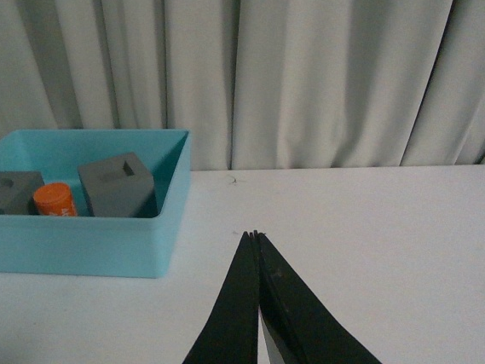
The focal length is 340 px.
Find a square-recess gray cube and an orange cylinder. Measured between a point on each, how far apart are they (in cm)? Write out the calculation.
Square-recess gray cube: at (116, 182), depth ≈ 47.4 cm
Orange cylinder: at (54, 199), depth ≈ 44.8 cm
Offset across the image ≈ 7.9 cm
Depth offset = 47.4 - 44.8 = 2.6 cm
Straight-line distance = √(offset across the image² + depth offset²) = √(7.9² + 2.6²) = 8.3 cm
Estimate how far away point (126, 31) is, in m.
0.502
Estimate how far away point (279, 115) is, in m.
0.580
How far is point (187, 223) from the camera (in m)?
0.526
